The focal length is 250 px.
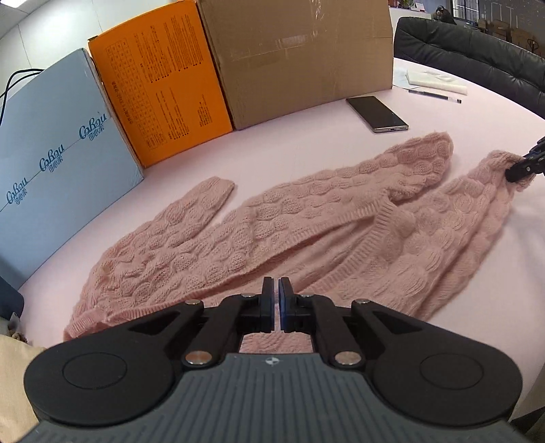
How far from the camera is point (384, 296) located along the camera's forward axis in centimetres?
17.5

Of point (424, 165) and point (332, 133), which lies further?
point (332, 133)

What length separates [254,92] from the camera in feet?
1.393

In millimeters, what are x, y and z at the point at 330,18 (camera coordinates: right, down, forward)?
(102, -373, 341)

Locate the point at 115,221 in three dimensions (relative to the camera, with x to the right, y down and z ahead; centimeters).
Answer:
(-25.9, -0.3, 35.5)

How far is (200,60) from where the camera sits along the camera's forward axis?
1.134 ft

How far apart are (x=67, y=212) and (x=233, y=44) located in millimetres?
405

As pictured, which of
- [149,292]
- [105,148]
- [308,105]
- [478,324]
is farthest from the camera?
[308,105]

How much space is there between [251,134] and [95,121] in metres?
0.276

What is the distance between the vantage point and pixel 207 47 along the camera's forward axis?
33.3cm

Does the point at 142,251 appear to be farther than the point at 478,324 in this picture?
Yes

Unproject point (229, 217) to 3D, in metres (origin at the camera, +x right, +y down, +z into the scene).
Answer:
(-0.050, -0.007, 0.280)

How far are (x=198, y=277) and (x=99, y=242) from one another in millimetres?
226

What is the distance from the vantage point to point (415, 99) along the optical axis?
0.449 metres

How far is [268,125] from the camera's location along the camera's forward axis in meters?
0.449

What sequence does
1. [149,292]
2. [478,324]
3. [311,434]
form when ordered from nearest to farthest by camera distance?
1. [311,434]
2. [478,324]
3. [149,292]

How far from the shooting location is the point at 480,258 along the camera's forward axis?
18.7 centimetres

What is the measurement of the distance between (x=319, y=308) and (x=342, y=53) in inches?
19.64

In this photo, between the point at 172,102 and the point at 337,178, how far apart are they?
0.313 metres

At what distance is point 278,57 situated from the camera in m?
0.386

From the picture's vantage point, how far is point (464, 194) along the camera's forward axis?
0.773 ft

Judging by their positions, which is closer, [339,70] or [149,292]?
[149,292]

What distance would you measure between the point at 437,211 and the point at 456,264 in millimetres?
65
